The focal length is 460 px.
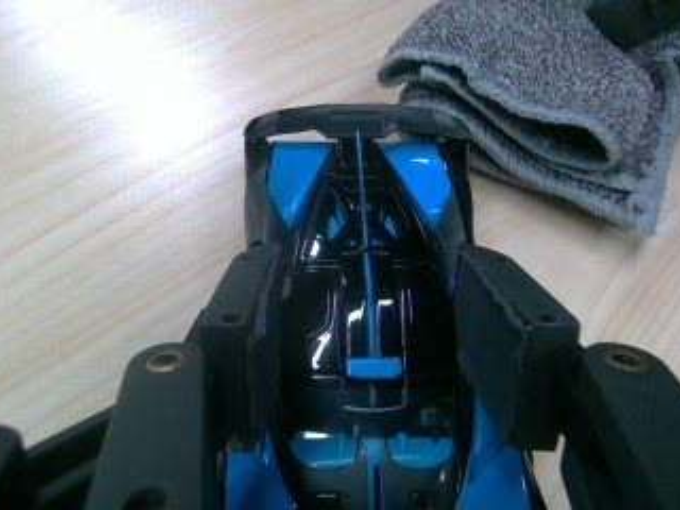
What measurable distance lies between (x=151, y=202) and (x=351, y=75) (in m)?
0.109

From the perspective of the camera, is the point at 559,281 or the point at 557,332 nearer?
the point at 557,332

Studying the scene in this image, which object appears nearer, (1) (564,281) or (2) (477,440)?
(2) (477,440)

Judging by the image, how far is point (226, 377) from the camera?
2.75 inches

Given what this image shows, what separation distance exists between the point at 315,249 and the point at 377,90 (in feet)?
0.430

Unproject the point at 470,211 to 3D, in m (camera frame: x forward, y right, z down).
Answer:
(0.119, 0.033, -0.011)

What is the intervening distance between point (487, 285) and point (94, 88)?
194 mm

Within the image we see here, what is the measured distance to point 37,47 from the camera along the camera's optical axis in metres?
0.213

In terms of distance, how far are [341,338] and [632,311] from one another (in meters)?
0.109

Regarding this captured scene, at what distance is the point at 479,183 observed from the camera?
175 mm

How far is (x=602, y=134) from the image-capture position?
14.6 cm

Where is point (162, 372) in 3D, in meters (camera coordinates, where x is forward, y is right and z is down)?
(0.064, -0.025, 0.017)

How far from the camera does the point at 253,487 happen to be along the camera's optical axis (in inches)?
3.01

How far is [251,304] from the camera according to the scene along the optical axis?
0.245ft

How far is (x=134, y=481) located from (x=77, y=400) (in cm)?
8.9

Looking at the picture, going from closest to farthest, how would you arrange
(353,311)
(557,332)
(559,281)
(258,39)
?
(557,332) → (353,311) → (559,281) → (258,39)

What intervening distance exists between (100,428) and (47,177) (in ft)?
0.446

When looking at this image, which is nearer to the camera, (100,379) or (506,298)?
(506,298)

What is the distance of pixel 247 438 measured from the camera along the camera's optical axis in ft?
0.239

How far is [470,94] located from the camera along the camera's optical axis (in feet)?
0.513

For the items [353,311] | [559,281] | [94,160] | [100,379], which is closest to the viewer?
[353,311]

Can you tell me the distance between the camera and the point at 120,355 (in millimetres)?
128

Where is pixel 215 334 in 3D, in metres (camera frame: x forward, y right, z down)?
(0.069, -0.019, 0.012)
